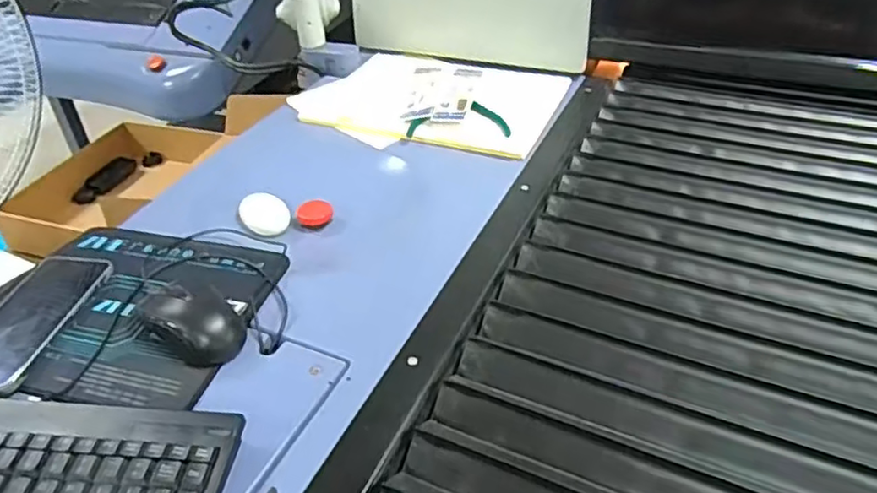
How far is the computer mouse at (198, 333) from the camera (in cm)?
53.1
